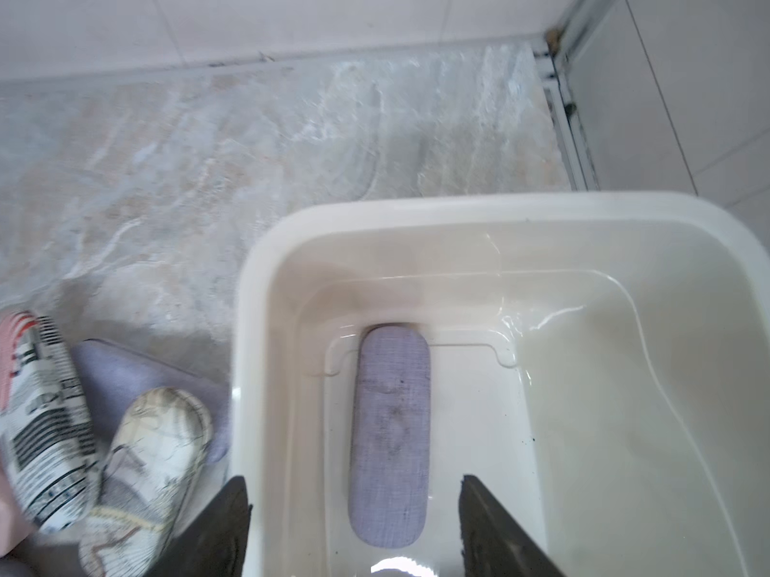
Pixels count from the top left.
Keeping the gripper fixed, to line up with it the lavender case seen at (391, 435) would have to be pushed in this view to the left.
Along the image's vertical axis, the storage box seen at (501, 205) is displaced from the lavender case seen at (391, 435) in this direction: up.
The storage box seen at (501, 205) is out of line with the gripper, and to fix that it must be moved in the image to the left.
Camera depth of the lavender case seen at (391, 435) relative to the storage box seen at (501, 205): farther.
